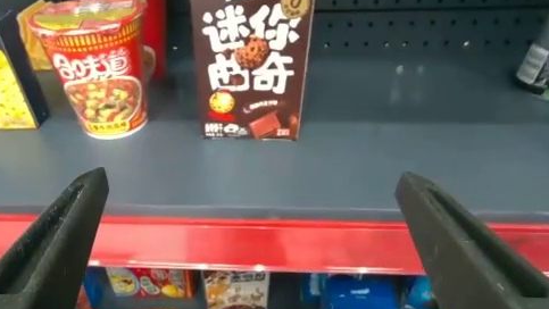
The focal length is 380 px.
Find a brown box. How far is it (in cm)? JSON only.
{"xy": [251, 27], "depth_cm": 27.9}
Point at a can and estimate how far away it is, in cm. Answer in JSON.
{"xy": [88, 28], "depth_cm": 28.6}
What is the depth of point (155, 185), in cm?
30.8
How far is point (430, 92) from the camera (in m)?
0.406
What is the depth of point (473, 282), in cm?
8.7
